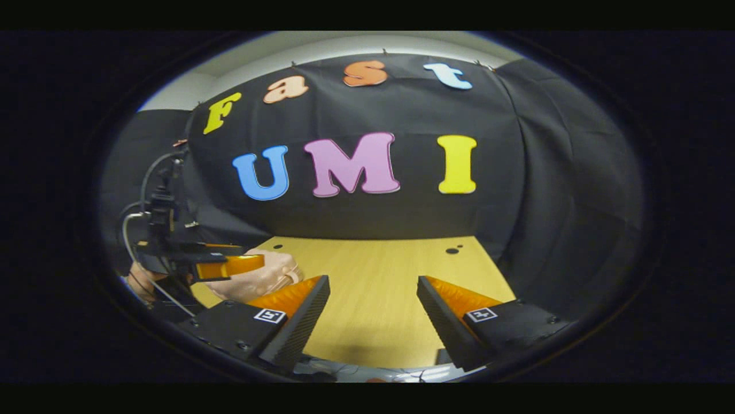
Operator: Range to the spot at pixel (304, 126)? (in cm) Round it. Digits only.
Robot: 52
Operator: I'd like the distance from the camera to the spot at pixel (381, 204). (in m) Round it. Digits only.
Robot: 0.67
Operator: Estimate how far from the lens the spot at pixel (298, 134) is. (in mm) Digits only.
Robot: 541
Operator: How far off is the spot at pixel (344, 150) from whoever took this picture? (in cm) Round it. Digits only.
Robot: 57
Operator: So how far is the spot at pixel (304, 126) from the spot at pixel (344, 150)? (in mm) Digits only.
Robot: 204
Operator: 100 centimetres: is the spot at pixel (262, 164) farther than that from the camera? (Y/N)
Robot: N
